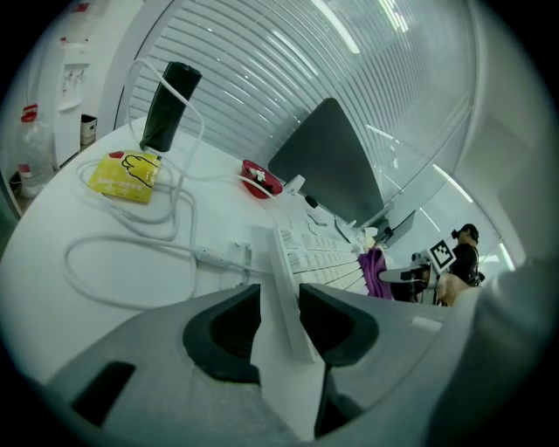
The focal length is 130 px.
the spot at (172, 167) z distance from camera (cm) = 13.9
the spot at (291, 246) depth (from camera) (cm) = 13.4
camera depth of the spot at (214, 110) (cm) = 22.1
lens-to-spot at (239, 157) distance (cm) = 32.7
